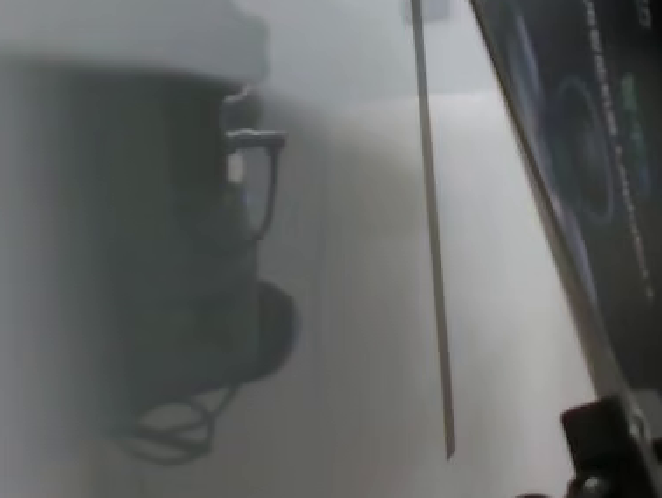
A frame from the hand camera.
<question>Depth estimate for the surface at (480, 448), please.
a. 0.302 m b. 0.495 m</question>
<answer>b.</answer>
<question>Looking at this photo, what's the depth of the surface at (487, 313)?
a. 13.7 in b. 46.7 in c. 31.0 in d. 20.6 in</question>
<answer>d.</answer>
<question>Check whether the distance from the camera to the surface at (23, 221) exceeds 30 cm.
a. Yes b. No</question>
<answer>b.</answer>
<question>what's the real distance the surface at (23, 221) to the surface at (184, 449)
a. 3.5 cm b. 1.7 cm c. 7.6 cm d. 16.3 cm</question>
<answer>c.</answer>
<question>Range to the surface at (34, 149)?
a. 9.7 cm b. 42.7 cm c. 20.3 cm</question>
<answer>c.</answer>
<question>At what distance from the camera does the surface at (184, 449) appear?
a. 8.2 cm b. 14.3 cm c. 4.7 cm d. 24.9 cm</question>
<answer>d.</answer>
